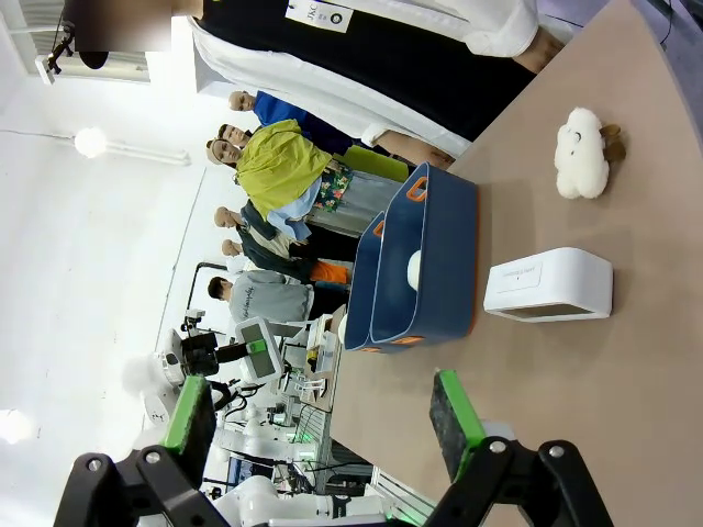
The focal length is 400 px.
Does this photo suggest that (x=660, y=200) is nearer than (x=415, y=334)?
Yes

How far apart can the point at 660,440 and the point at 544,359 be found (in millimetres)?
173

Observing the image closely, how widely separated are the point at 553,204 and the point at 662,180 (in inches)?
6.25

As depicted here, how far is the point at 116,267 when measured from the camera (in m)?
4.552

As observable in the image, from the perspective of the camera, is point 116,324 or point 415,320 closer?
point 415,320

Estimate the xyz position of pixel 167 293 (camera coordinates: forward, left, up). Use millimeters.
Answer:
(4797, 2399, -296)

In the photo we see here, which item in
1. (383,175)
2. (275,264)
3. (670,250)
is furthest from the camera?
(275,264)

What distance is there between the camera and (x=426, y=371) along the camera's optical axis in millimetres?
663

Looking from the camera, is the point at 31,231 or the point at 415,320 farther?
the point at 31,231

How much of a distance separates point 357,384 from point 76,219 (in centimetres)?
511.8

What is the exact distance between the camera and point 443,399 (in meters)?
0.122

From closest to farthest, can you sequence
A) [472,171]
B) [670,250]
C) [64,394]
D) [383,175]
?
1. [670,250]
2. [472,171]
3. [383,175]
4. [64,394]

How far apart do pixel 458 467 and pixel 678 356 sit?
9.63 inches

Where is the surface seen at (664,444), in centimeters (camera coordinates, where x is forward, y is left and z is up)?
(21.2, -23.2, -12.9)

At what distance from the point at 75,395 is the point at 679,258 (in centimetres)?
541.8

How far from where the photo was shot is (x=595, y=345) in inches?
12.39

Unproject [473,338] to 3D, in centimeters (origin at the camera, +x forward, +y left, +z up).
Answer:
(53.4, -16.9, -9.5)

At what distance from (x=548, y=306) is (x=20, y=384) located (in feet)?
18.443

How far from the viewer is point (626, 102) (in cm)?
31.1

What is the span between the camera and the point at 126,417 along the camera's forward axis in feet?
13.544

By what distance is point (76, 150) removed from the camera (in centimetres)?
460.3

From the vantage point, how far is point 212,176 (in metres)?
5.437

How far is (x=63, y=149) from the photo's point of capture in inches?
177.59
